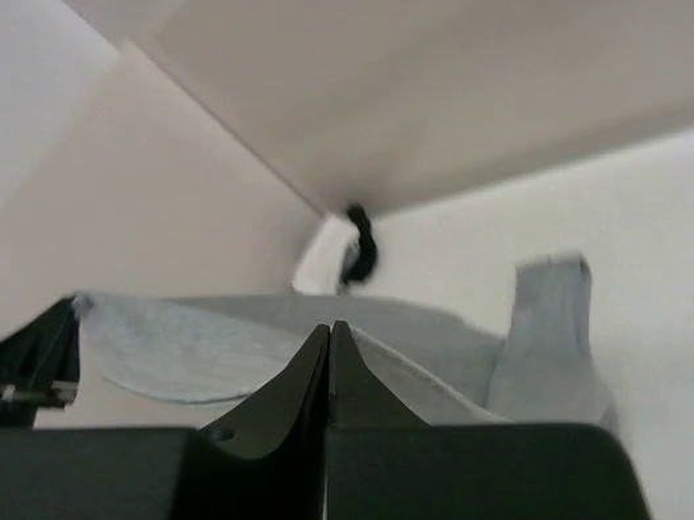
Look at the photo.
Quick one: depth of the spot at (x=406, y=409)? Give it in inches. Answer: 3.4
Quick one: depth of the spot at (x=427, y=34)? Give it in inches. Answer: 28.6
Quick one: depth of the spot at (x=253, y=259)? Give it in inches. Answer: 42.7
